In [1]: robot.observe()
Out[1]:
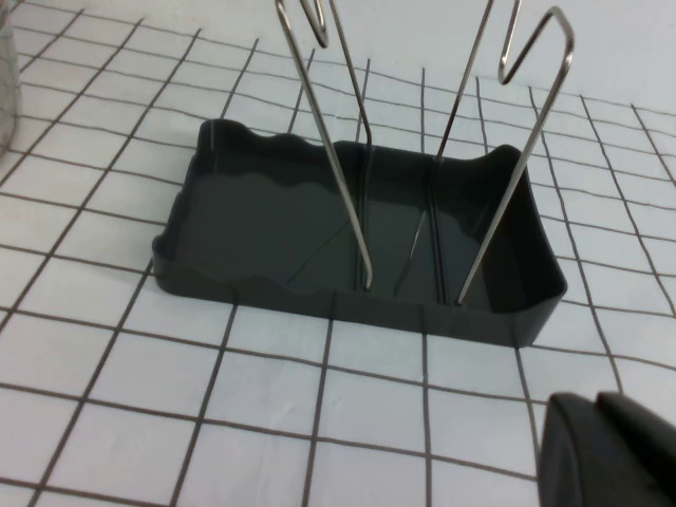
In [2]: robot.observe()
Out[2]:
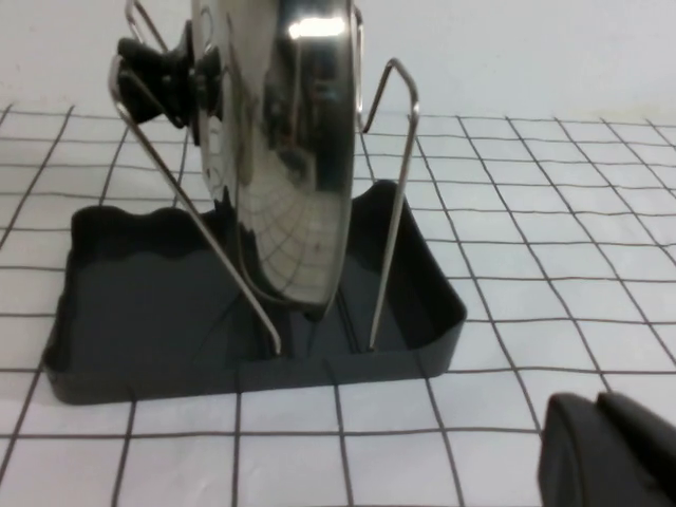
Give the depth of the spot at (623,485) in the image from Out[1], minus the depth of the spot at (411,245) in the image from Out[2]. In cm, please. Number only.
-33.2
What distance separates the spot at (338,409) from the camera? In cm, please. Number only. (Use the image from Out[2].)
33.5
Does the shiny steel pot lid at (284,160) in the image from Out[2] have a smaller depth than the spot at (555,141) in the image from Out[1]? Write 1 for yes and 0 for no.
1
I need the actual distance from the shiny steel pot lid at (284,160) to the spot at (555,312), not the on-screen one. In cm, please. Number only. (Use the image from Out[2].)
26.0
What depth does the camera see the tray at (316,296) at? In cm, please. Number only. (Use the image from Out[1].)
32.3
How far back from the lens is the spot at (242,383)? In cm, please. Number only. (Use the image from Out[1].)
30.3
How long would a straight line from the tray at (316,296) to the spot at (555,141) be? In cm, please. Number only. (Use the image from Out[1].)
30.8
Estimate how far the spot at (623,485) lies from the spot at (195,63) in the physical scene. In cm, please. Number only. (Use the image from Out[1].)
49.2
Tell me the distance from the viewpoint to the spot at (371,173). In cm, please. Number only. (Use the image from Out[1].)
43.7
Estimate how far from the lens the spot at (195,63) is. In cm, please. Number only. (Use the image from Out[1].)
51.3
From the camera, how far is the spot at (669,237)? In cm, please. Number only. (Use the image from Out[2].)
50.4
